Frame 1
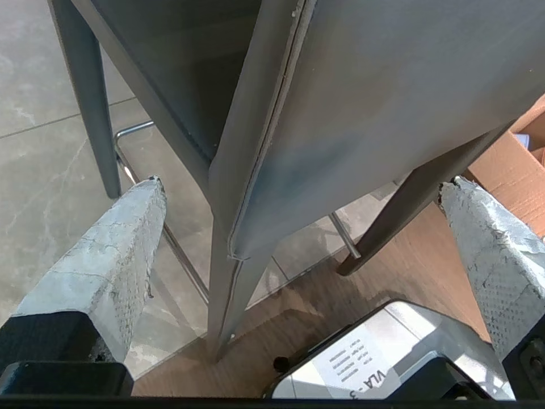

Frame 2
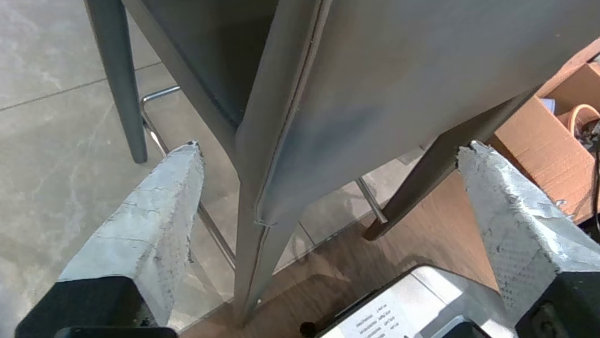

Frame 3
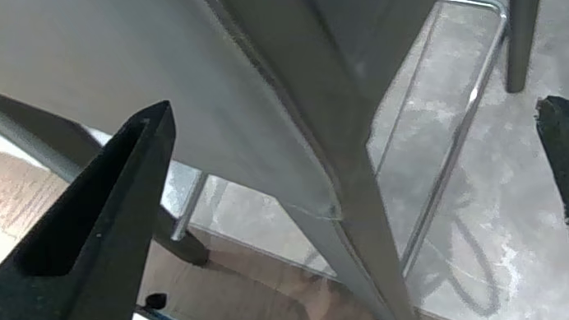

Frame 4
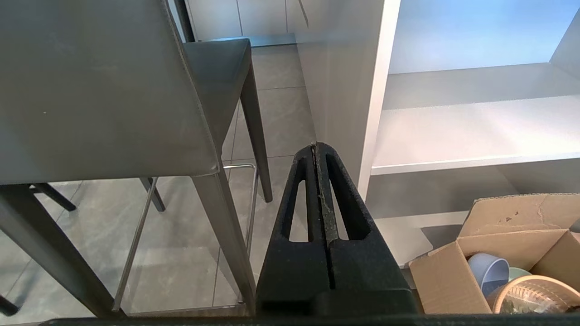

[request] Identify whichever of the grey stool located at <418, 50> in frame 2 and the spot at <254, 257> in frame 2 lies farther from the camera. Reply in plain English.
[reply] Comparing how far the grey stool located at <418, 50> in frame 2 and the spot at <254, 257> in frame 2 are from the camera, the farther is the spot at <254, 257> in frame 2.
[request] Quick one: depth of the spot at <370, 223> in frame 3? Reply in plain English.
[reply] The z-distance from the camera to the spot at <370, 223> in frame 3 is 29.6 centimetres.
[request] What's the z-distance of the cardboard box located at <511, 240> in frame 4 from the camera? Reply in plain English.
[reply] The cardboard box located at <511, 240> in frame 4 lies at roughly 64.5 centimetres from the camera.
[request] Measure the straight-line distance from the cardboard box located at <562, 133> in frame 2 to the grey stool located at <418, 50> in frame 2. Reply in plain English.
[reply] The 3D distance between the cardboard box located at <562, 133> in frame 2 and the grey stool located at <418, 50> in frame 2 comes to 87.8 centimetres.
